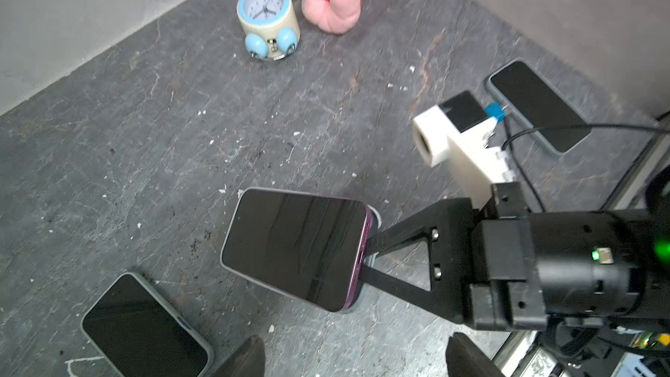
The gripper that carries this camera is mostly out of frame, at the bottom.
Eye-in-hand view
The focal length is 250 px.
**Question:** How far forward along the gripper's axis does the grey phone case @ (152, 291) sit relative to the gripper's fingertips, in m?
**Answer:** about 0.164 m

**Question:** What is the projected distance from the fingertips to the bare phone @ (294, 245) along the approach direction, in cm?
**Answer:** about 9.8 cm

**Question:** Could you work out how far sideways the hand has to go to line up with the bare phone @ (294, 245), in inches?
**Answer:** left 1.8 in

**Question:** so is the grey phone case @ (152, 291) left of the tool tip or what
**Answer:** yes

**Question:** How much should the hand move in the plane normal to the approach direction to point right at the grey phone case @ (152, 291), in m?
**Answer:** left 0.237 m / down 0.124 m

